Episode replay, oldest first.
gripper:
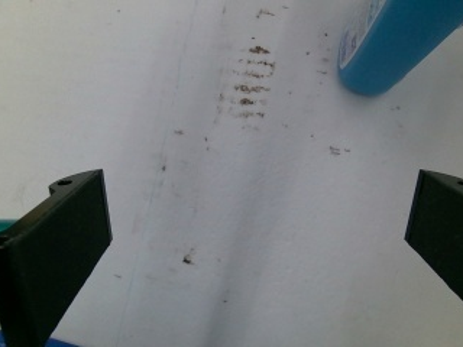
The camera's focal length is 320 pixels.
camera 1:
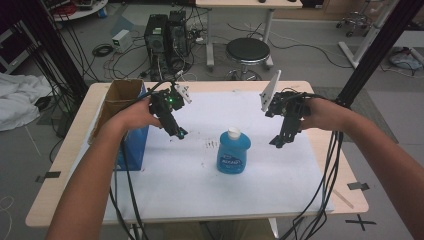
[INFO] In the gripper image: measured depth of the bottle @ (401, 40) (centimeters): 17.4
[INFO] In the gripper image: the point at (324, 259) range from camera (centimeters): 23.9
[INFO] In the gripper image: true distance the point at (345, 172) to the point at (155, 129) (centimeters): 15.6
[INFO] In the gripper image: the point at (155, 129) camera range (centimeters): 26.0
